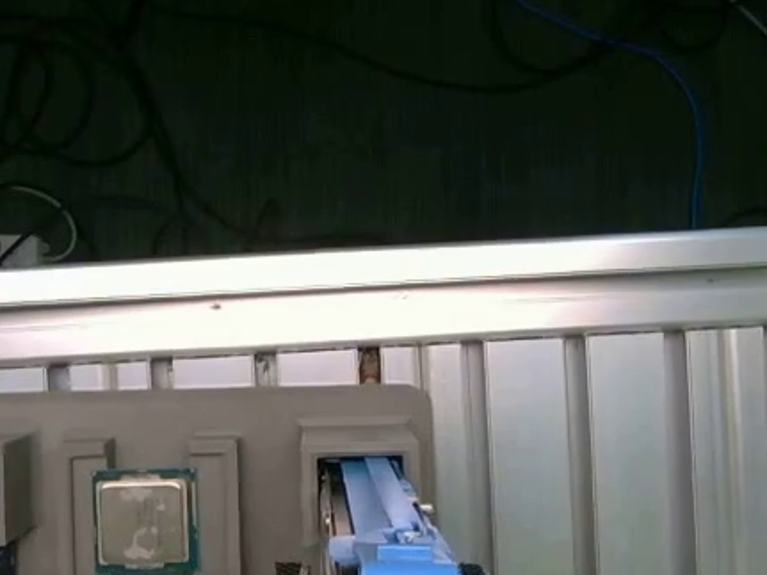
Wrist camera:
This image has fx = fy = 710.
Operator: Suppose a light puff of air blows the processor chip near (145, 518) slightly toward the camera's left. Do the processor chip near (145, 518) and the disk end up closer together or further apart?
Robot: further apart
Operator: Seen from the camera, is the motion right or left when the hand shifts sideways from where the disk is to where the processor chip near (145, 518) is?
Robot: left
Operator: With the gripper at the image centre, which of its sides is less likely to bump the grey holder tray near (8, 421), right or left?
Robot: right
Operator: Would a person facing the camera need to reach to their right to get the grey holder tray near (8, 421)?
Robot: yes
